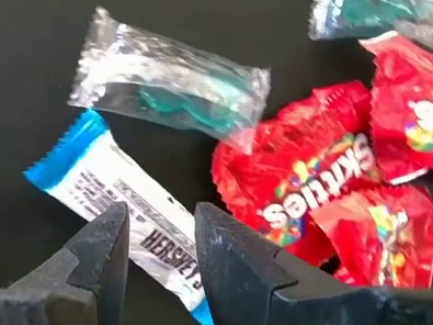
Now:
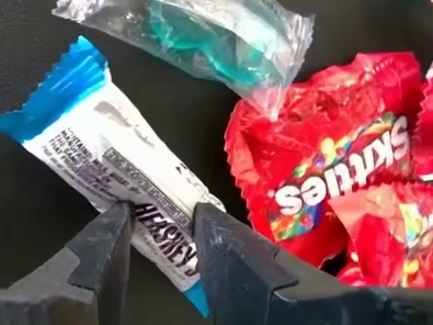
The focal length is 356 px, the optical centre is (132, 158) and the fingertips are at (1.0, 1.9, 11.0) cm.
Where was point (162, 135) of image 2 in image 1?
[162, 178]
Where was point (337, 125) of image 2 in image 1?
[304, 150]
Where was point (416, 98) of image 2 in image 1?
[366, 118]
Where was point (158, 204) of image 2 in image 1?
[160, 227]
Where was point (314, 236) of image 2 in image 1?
[304, 243]
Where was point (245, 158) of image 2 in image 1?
[232, 187]
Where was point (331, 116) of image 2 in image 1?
[298, 143]
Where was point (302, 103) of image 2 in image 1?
[271, 136]
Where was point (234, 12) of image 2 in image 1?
[201, 82]
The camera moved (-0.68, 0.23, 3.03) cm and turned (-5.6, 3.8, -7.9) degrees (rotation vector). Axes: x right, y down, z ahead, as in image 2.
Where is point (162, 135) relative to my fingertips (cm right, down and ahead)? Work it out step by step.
Match in image 1: (162, 178)
Lens distortion: small
Without the rotation = (162, 178) rotated by (5.6, -3.8, 7.9) degrees = (138, 146)
Shift in x = 138 − 162 = -24 px
Pixels from centre = 138 − 132 = 6 px
Depth = (focal length × move right − pixels from centre × move ahead) ÷ shift = (356 × (-0.68) − 6 × 3.03) ÷ (-24) = (-242.08 − 18.18) ÷ (-24) = -260.26 ÷ (-24) = 10.8 cm
Right of the camera = (x − centre x) × depth ÷ focal length = (162 − 132) × 10.8 ÷ 356 = 0.9 cm
Down from the camera = (y − centre y) × depth ÷ focal length = (135 − 158) × 10.8 ÷ 356 = -0.7 cm
From the fingertips = (right, down, depth) − fingertips = (0.9, -0.7, 10.8) − (1.0, 1.9, 11.0) = (-0.1, -2.6, -0.2) cm
If I closed now, would that point be between the fingertips? no
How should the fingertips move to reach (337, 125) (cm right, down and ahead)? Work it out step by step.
Match in image 1: (304, 150)
Lens distortion: small
Without the rotation = (304, 150) rotated by (5.6, -3.8, 7.9) degrees = (278, 137)
Shift in x = 278 − 337 = -59 px
Pixels from centre = 278 − 132 = 146 px
Depth = (focal length × move right − pixels from centre × move ahead) ÷ shift = (356 × (-0.68) − 146 × 3.03) ÷ (-59) = (-242.08 − 442.38) ÷ (-59) = -684.46 ÷ (-59) = 11.6 cm
Right of the camera = (x − centre x) × depth ÷ focal length = (337 − 132) × 11.6 ÷ 356 = 6.7 cm
Down from the camera = (y − centre y) × depth ÷ focal length = (125 − 158) × 11.6 ÷ 356 = -1.1 cm
From the fingertips = (right, down, depth) − fingertips = (6.7, -1.1, 11.6) − (1.0, 1.9, 11.0) = (5.7, -3.0, 0.6) cm
If I closed now, would that point be between the fingertips? no
